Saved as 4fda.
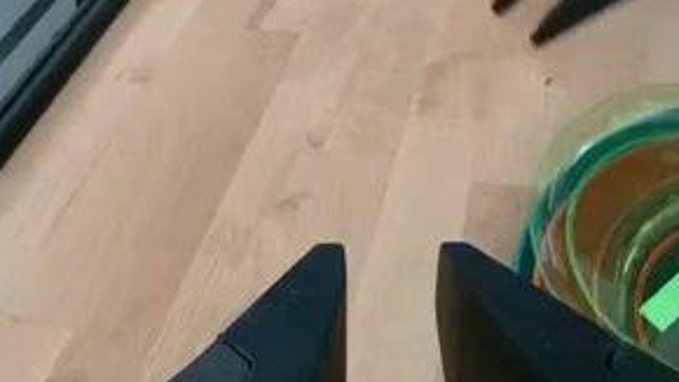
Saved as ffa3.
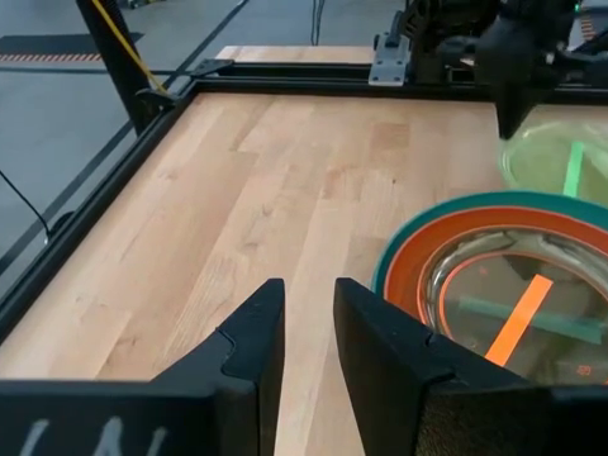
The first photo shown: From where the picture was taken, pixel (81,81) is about 55.7 cm away.
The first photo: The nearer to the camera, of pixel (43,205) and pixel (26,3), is pixel (43,205).
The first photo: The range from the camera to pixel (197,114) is 51.5 cm.
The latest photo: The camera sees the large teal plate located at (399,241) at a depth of 37.2 cm.
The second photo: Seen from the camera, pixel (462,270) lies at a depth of 34.8 cm.
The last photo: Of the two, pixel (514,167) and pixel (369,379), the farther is pixel (514,167).
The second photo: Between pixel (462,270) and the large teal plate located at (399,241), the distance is 5.7 cm.
